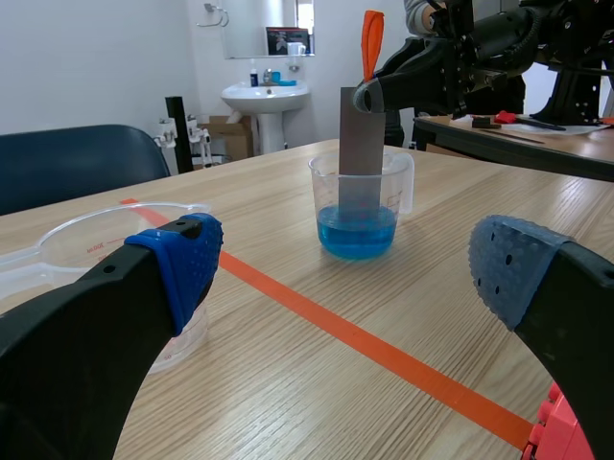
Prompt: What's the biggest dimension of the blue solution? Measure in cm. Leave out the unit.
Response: 7.4

